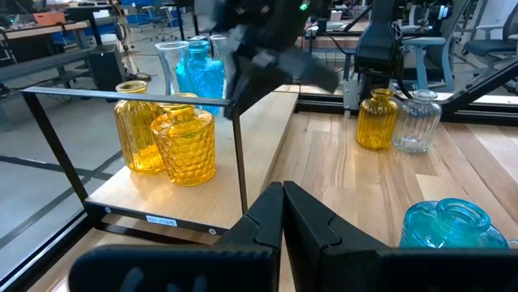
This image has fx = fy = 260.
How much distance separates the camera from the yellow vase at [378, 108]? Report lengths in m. Depth: 0.435 metres.
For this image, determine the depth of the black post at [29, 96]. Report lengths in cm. I'd estimate 23.8 centimetres.
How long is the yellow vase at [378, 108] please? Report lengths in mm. I'd put the yellow vase at [378, 108] at 101 millimetres.
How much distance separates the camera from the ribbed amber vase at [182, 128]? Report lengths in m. That's 0.299 metres.
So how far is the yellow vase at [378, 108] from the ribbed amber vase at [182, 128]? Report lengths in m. They're about 0.319 metres apart.
